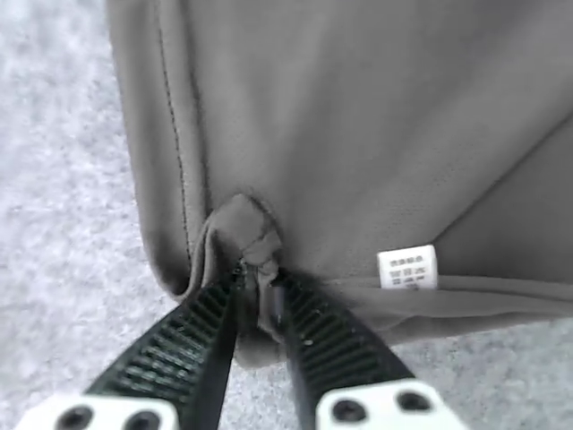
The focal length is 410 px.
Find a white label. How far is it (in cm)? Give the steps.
Pixel: (408, 266)
Opposite edges: (378, 272), (436, 266)
Size in pixels = √((436 − 378)² + (272 − 266)²) = 58 px
True size ≈ 1.7 cm
Depth = focal length × true size / size in pixels = 410 × 1.7 / 58 = 12.0 cm
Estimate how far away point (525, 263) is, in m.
0.12
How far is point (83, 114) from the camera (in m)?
0.11
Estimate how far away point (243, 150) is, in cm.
11.1
